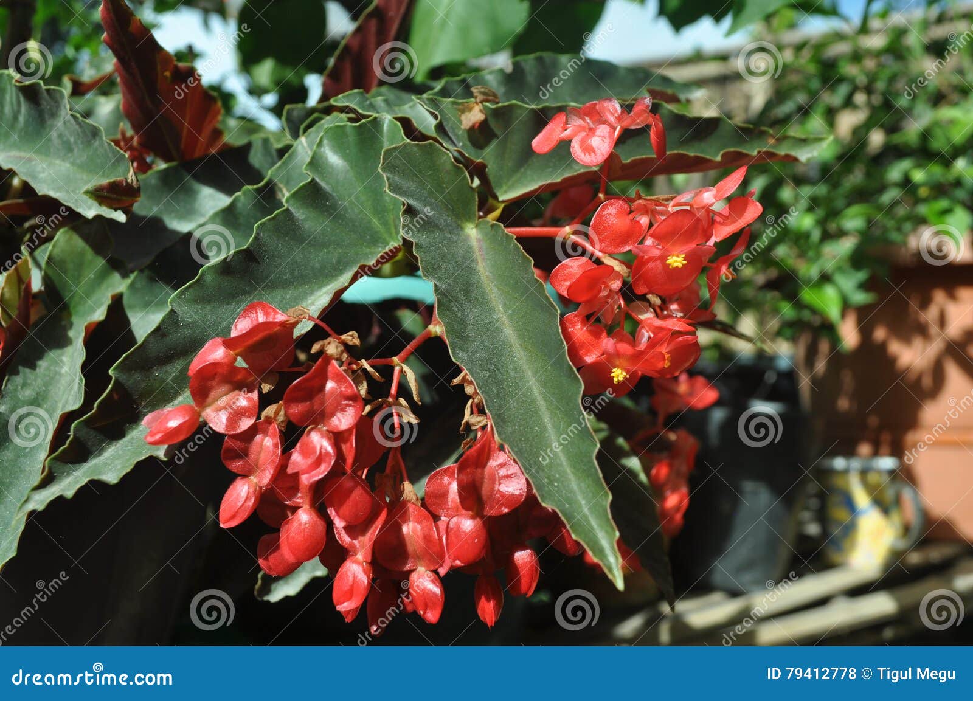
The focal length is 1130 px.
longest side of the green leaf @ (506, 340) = 158 mm.
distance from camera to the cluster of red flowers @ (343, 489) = 372 mm.
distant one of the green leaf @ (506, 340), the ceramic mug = The ceramic mug.
